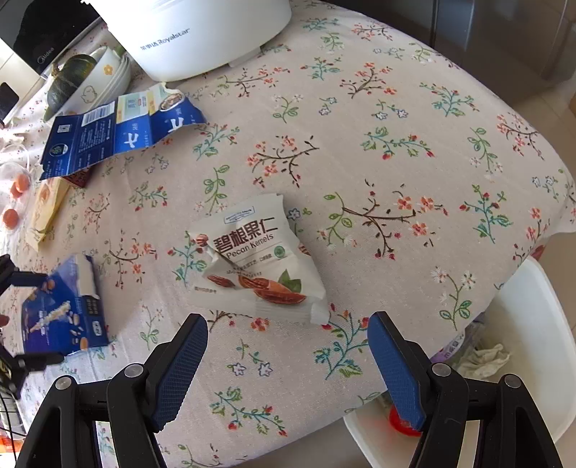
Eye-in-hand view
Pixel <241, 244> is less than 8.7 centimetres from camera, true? Nope.
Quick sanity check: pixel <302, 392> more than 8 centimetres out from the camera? Yep.
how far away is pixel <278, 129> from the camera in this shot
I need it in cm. 19.9 centimetres.
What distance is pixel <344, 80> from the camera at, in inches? 7.9 inches.
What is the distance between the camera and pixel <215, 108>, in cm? 22.7 centimetres.
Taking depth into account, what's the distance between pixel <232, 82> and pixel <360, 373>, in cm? 28.6 centimetres.
